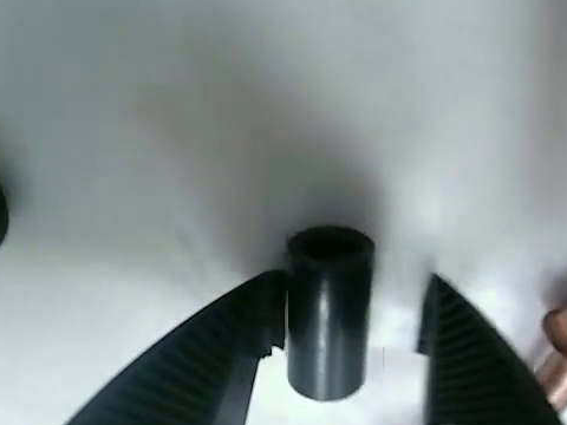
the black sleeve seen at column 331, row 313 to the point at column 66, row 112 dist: 2.7 in
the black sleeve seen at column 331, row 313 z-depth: 4.6 in
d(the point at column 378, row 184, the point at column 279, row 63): 1.3 in
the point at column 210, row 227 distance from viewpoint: 4.7 in
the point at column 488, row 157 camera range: 4.3 in
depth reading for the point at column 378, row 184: 4.5 in
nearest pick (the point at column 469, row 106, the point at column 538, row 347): the point at column 469, row 106
